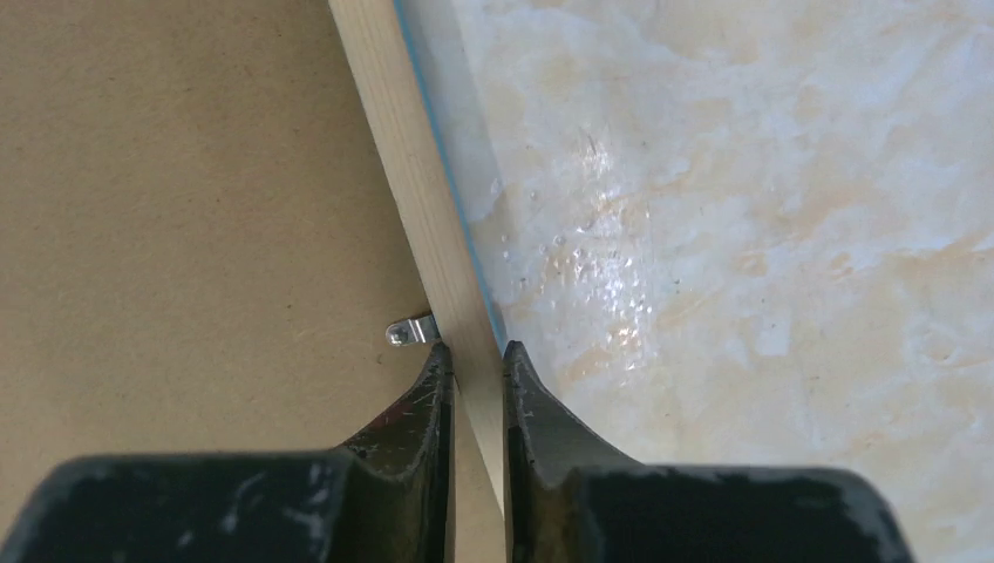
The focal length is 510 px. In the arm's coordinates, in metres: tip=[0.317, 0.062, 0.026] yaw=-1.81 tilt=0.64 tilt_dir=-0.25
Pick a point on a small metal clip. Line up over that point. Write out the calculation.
Small metal clip: pixel (415, 331)
Where the gripper would land: (484, 351)
Error right in the image ≈ -0.021 m
Error up in the image ≈ 0.003 m
Image right, in the arm's axes = (cos(yaw), sin(yaw)) = (cos(-1.81), sin(-1.81)) = (-0.237, -0.972)
Image up, in the arm's axes = (-sin(yaw), cos(yaw)) = (0.972, -0.237)
Move = error right · image right + error up · image up = -0.021 · (-0.237, -0.972) + 0.003 · (0.972, -0.237) = (0.008, 0.020) m
Goal = tip + move = (0.317, 0.062) + (0.008, 0.020) = (0.325, 0.082) m
Distance to move = √(0.008² + 0.020²) = 0.022 m
Lined up before the move (within 0.02 m)? 0.022 ≥ 0.02, so no
